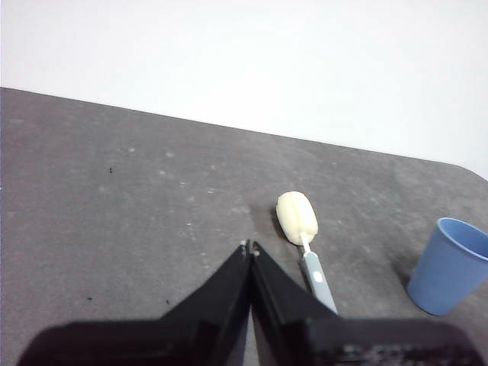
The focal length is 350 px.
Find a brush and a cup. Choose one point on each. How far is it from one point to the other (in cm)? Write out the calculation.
Brush: pixel (299, 221), depth: about 48.0 cm
Cup: pixel (450, 265), depth: about 41.5 cm
Difference across the image: about 17.6 cm
Depth difference = 48.0 - 41.5 = 6.5 cm
Total distance = sqrt(difference across the image^2 + depth difference^2) = sqrt(17.6^2 + 6.5^2) = 18.8 cm
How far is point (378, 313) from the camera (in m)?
0.423
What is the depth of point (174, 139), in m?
0.700
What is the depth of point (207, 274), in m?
0.401
